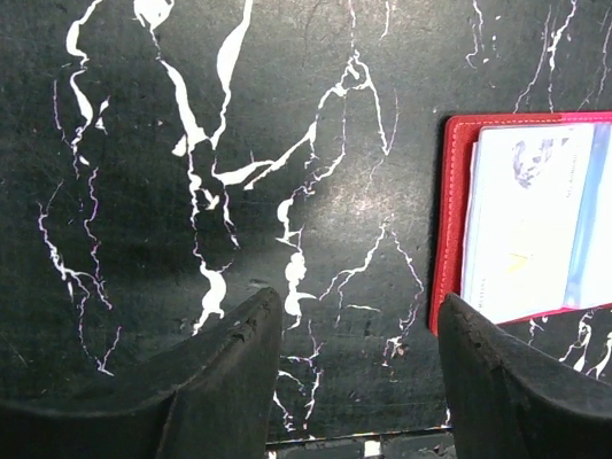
In this picture, how far from the camera is the table @ (61,135) in centimeters? Answer: 17.6cm
Compare point (231,446) with point (357,249): which one is closer to the camera? Answer: point (231,446)
Estimate how far from the lens point (123,305) is. Measure in centimeters. Answer: 20.0cm
